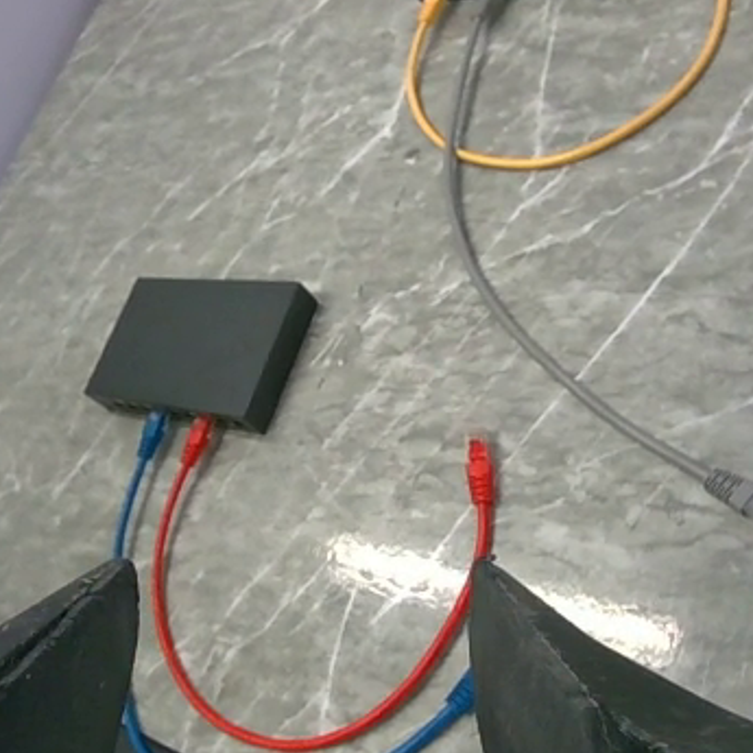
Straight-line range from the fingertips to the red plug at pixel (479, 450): 32.0 centimetres.
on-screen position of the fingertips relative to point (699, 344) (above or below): Below.
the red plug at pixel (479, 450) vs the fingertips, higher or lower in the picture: Higher.
